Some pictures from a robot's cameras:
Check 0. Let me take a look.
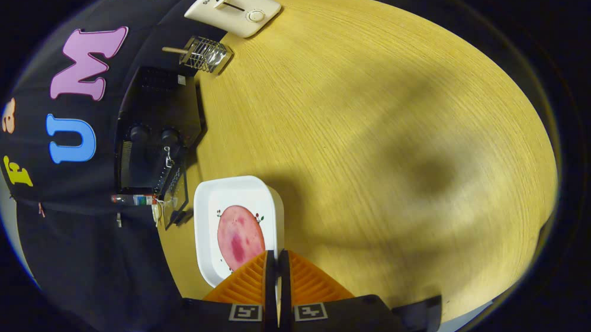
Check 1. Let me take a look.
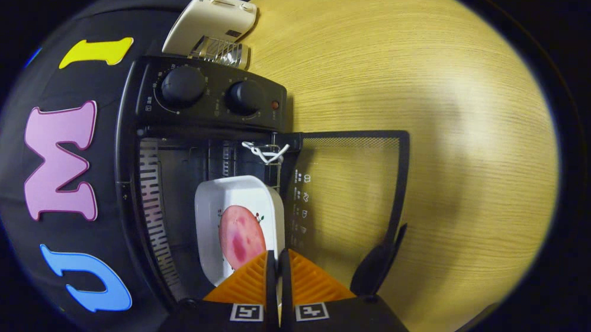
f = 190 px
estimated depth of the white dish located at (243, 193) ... 193mm.
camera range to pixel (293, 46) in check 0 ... 238mm.
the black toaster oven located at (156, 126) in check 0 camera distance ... 287mm.
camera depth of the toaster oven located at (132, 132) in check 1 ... 101mm.
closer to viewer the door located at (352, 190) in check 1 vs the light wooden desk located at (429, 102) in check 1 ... The light wooden desk.
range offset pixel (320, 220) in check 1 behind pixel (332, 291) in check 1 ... 133mm.
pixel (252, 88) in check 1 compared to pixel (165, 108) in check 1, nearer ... Pixel (165, 108) in check 1.
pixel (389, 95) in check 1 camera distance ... 163mm.
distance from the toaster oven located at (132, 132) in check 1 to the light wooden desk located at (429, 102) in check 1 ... 245mm.
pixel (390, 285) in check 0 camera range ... 147mm.
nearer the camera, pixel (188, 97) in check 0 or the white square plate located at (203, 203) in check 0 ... The white square plate located at (203, 203) in check 0.
